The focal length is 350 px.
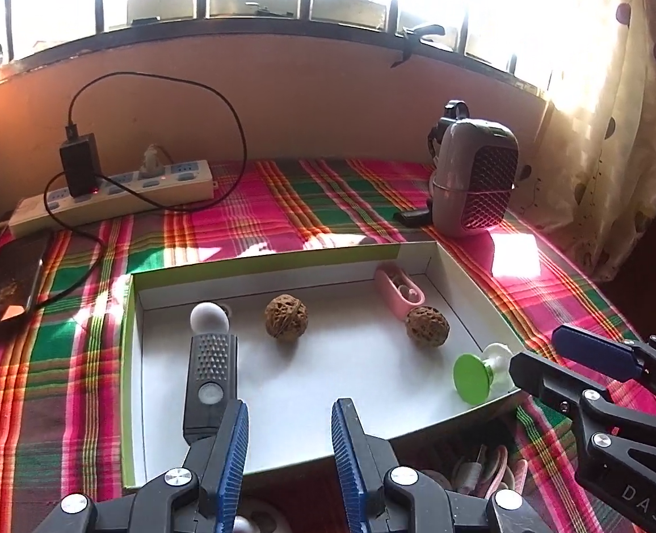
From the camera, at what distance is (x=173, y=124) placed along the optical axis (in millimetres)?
423

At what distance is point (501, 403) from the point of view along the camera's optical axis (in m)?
0.174

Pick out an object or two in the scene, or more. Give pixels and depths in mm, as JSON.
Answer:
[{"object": "black remote-like stick", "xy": [209, 383], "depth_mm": 164}, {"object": "power strip", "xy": [113, 199], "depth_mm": 325}, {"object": "dark phone", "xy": [8, 293], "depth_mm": 206}, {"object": "pink clip", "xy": [399, 290], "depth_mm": 264}]

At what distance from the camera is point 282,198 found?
400 millimetres

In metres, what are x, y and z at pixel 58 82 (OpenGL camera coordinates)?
(-0.340, 0.268, -0.315)

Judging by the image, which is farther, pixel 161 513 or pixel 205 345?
pixel 205 345

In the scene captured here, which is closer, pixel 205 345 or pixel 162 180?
pixel 205 345

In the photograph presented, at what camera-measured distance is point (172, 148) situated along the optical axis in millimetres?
440

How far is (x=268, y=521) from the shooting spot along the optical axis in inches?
4.62

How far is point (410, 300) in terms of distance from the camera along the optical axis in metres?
0.260

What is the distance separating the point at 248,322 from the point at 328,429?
0.093 meters

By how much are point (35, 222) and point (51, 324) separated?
6.78 inches

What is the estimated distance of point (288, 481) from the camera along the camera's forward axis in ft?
0.449

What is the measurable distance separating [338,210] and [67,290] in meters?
0.289

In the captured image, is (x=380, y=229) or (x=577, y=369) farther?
(x=380, y=229)

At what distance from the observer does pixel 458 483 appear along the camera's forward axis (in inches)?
5.78

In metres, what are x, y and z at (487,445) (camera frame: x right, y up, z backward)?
(0.101, -0.104, -0.178)

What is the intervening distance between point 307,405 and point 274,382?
0.025m
